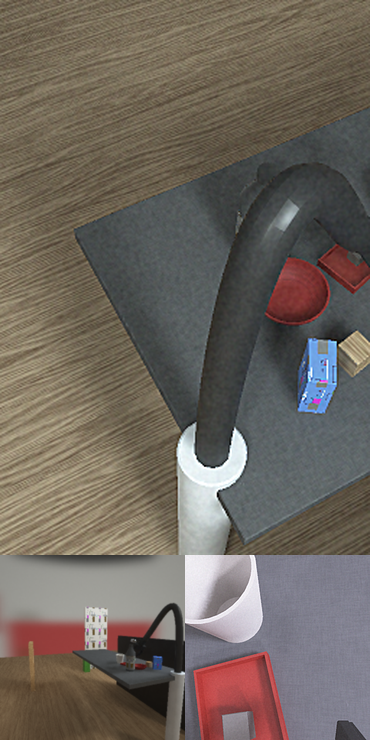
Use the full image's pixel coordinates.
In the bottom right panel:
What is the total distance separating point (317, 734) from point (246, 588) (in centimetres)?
13.0

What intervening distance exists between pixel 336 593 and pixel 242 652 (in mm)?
106

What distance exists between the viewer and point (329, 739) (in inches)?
7.25

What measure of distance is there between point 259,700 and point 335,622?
0.10 meters

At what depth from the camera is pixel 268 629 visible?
217mm

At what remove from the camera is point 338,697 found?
0.631 ft

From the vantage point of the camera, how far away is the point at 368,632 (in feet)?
0.67

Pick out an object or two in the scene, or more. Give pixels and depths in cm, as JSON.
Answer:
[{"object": "tray", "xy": [240, 695], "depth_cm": 20.0}, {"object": "cube", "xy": [238, 726], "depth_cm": 17.2}, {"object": "cup", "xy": [213, 594], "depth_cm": 21.1}]

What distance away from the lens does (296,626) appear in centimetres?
21.5

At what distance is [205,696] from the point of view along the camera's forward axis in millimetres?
204

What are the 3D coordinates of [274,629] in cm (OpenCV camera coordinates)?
(-0.3, -1.7, 21.7)

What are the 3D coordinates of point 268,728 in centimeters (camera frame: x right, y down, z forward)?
(-0.8, 7.0, 18.9)

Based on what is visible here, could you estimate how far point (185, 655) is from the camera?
222 mm

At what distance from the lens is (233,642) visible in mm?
217

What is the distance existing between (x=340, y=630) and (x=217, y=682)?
0.12 metres
